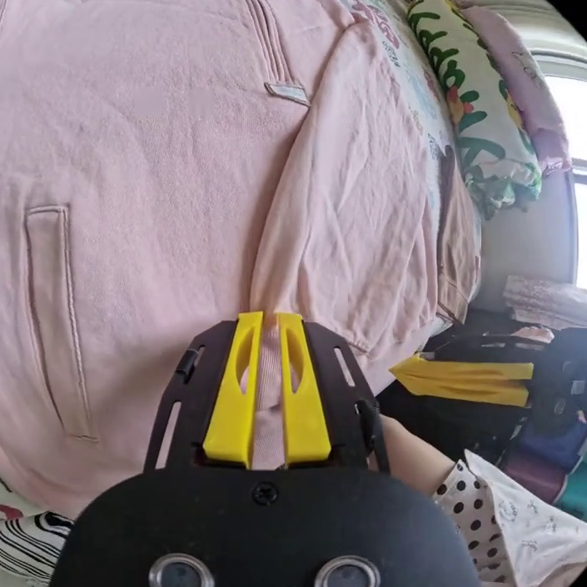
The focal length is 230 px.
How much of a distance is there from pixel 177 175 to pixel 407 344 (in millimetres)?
437

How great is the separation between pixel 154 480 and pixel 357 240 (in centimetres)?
28.2

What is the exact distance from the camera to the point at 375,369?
1.131 ft

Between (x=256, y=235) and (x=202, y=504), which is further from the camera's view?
(x=256, y=235)

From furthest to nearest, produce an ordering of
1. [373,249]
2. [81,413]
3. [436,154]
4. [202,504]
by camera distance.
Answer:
1. [436,154]
2. [373,249]
3. [81,413]
4. [202,504]

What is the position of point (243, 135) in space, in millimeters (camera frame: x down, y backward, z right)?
(-136, -172, -39)

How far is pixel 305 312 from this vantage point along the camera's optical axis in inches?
9.07

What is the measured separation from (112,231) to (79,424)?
0.496 ft

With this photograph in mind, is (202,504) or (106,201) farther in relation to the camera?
(106,201)

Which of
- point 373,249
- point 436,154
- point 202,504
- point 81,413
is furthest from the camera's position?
point 436,154

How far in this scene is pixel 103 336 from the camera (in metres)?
0.125

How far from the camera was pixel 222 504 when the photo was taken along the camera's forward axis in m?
0.039

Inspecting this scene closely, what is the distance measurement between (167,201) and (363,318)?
253 millimetres

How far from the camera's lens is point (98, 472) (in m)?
0.119

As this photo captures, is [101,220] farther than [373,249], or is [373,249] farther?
[373,249]

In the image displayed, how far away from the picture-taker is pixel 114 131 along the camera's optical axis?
11.2cm

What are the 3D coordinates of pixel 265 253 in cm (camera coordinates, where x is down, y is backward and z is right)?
(-3.4, -19.3, -2.3)

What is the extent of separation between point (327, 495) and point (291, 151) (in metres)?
0.241

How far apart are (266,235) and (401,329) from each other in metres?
0.292

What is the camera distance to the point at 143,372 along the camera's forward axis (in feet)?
0.474

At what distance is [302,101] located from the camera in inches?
7.83

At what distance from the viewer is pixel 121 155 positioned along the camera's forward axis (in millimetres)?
119

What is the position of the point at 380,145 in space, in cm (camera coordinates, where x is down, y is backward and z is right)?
(-21.6, -29.4, 12.9)
